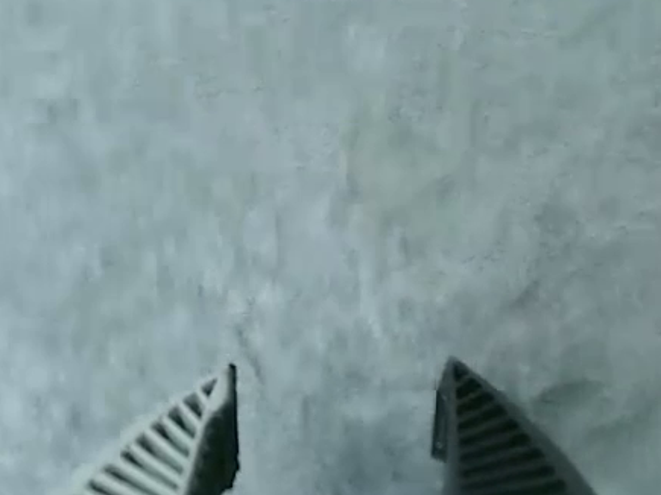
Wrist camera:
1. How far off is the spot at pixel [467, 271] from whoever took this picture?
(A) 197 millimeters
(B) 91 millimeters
A
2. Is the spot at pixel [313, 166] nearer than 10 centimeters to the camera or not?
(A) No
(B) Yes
A
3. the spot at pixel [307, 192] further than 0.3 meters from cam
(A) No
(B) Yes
A
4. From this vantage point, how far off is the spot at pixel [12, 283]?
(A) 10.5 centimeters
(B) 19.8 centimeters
B
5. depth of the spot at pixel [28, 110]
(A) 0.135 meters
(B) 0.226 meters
B
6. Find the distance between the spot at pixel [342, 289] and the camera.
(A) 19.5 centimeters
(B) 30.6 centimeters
A
